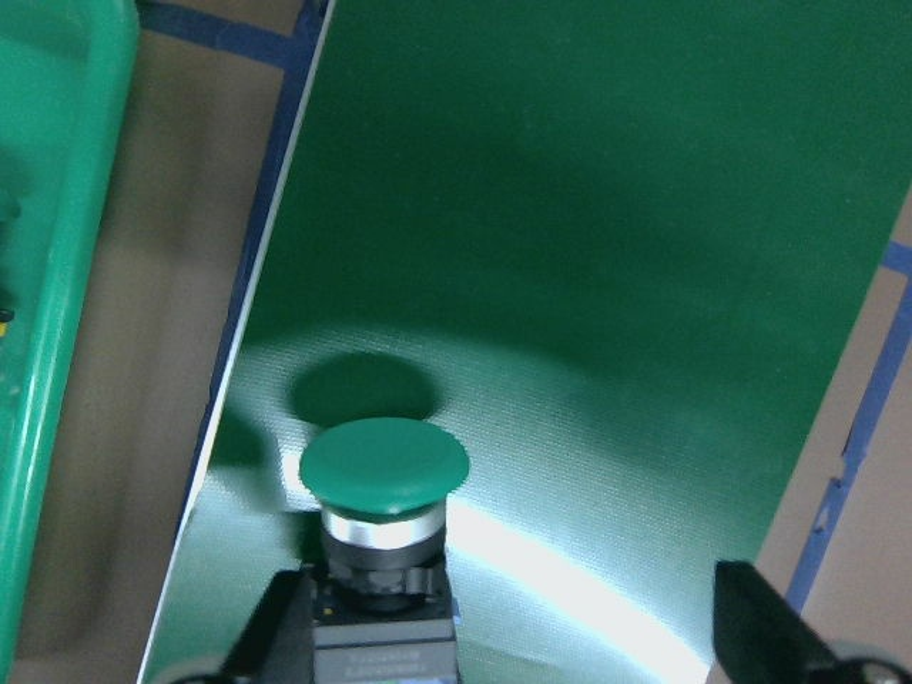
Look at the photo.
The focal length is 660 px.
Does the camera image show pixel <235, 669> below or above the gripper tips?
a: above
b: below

b

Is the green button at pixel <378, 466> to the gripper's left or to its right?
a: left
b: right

a

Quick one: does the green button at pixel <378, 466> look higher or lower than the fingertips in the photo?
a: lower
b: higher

b

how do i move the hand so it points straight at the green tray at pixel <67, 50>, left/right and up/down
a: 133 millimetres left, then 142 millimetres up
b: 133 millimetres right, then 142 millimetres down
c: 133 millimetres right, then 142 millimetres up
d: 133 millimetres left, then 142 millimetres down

a

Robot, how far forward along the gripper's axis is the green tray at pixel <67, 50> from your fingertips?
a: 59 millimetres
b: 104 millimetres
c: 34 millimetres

a

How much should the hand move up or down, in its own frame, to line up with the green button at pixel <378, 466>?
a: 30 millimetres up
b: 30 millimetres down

a

